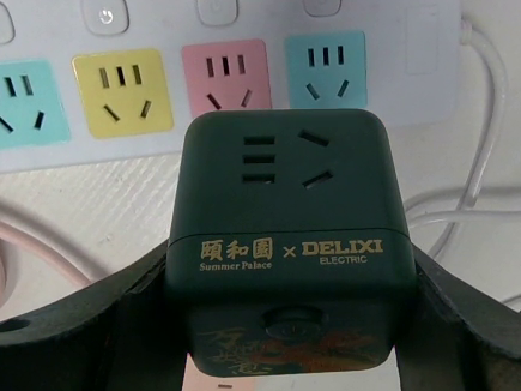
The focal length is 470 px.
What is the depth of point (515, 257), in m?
0.30
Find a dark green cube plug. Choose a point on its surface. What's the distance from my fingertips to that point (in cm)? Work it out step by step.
Where the fingertips would meet: at (298, 243), depth ≈ 14.9 cm
Dark green cube plug: at (292, 280), depth ≈ 9.8 cm
Ahead = object depth - fingertip depth = 9.8 - 14.9 = -5.1 cm
Right of the fingertips ≈ 0.1 cm
Down from the fingertips ≈ 0.2 cm
Distance = √(ahead² + right² + down²) = √((-5.1)² + 0.1² + 0.2²) = 5.1 cm
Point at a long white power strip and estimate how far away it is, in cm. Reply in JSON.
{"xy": [72, 64], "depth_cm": 18.1}
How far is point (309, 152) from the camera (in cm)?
11.9
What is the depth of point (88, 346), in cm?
7.4
